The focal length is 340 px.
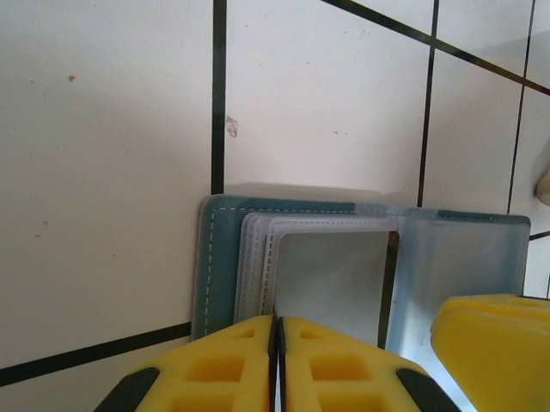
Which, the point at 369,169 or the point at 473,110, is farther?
the point at 473,110

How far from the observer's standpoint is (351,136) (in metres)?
0.121

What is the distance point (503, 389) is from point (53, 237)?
0.382ft

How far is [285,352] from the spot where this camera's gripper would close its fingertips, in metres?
0.024

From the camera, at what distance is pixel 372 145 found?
129mm

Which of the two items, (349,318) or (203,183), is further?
(349,318)

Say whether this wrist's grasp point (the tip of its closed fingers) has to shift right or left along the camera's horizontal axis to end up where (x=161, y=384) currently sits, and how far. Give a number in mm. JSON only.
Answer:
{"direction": "left", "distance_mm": 21}

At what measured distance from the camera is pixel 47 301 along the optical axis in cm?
7.4

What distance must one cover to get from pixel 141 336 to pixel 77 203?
1.47 inches

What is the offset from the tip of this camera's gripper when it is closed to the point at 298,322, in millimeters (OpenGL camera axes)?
(5, 5, 9)

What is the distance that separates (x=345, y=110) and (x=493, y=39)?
4.60 inches

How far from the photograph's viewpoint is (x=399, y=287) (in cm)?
14.0

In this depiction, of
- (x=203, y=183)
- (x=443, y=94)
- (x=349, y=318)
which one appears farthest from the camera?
(x=443, y=94)

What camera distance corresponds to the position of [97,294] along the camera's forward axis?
0.260 ft

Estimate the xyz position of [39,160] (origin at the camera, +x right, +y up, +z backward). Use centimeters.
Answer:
(-4.8, 1.0, -7.0)

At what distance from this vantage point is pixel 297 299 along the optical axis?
0.342ft

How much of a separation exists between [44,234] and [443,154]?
0.521ft

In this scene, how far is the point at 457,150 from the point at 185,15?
5.55 inches

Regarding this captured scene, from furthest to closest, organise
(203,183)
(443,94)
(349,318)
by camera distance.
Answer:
(443,94) > (349,318) > (203,183)

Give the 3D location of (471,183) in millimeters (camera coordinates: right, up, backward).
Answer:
(105, 13, -178)

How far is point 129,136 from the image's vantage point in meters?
0.079

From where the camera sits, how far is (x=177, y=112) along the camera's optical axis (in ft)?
0.278

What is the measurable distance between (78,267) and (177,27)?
61 mm

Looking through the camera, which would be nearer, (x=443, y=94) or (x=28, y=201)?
(x=28, y=201)

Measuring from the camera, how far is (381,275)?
0.131 m

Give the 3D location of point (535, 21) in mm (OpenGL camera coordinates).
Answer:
(155, 110, -200)

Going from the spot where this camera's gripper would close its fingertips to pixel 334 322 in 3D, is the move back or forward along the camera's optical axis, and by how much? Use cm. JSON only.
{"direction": "forward", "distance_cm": 2.2}
